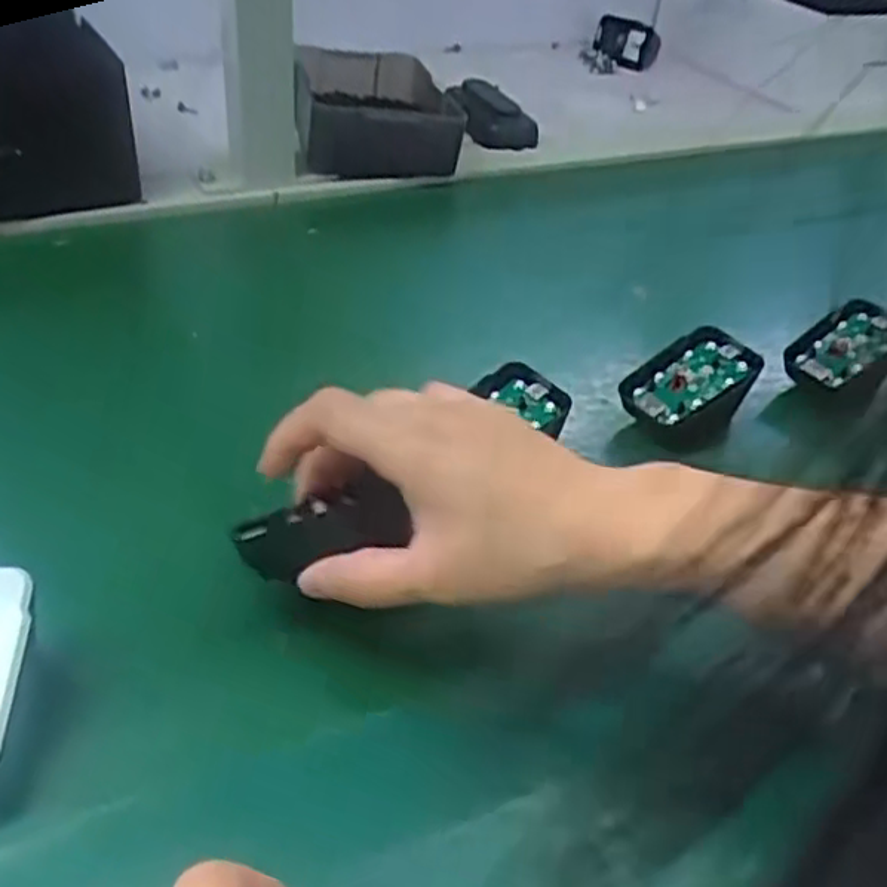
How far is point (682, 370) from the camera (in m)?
0.45
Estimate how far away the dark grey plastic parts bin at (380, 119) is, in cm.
67.2
